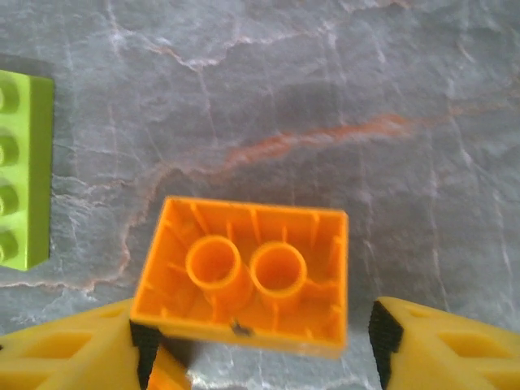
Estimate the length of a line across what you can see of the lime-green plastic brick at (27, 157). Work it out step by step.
True span ≈ 6.2 cm
Endpoints: (27, 75), (27, 270)
Span in the image = 270 − 75 = 195 px
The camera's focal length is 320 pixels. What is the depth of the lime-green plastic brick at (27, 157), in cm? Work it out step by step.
Distance = focal length × true span ÷ span in the image = 320 × 6.2 ÷ 195 = 10.2 cm
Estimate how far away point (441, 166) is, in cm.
8.9
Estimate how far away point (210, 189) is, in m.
0.100
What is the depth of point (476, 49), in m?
0.082
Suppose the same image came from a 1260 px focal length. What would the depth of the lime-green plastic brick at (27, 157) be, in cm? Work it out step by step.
Distance = focal length × true span ÷ span in the image = 1260 × 6.2 ÷ 195 = 40.1 cm
